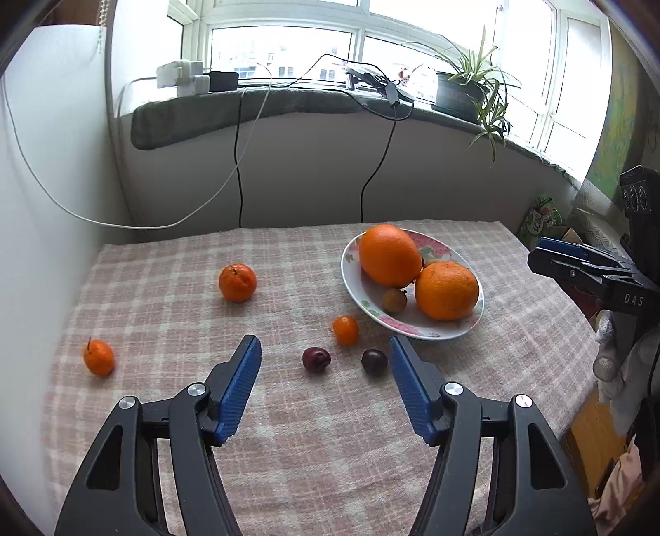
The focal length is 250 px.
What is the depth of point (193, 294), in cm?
26.4
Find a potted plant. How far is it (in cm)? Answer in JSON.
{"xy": [473, 93], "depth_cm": 37.2}
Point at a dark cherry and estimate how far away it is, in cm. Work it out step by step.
Pixel: (314, 358)
Edges: (306, 349), (324, 368)
Size in the image = sqrt((324 - 306)^2 + (368 - 349)^2) = 26 px
Actual size: about 2.3 cm
Distance = focal length * actual size / size in the image = 250 * 2.3 / 26 = 22.1 cm
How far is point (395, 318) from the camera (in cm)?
25.0
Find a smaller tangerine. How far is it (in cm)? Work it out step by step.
Pixel: (345, 326)
Edges: (340, 316), (352, 344)
Size in the image = sqrt((352 - 340)^2 + (344 - 316)^2) = 30 px
Actual size: about 2.9 cm
Distance = focal length * actual size / size in the image = 250 * 2.9 / 30 = 24.2 cm
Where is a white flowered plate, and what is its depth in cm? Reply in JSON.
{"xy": [411, 323], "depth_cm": 25.0}
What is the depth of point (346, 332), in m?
0.232
